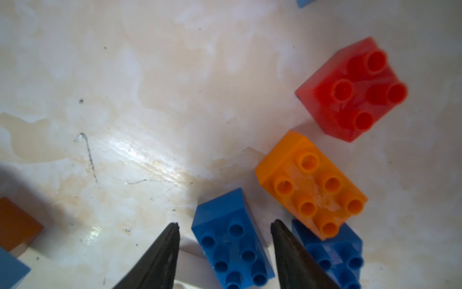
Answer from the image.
Where's the red brick at column 349, row 92 relative to you, gripper frame, all three ways, in centimetres?
5.3 to the right, 7.4 up, 0.9 forward
Where's the orange brick at column 312, row 185 relative to you, gripper frame, all three ways, in centimetres?
4.3 to the right, 3.2 up, 0.2 forward
Check the distance from my fingertips to the dark blue brick at column 233, row 239. I need it in centimetres.
0.9
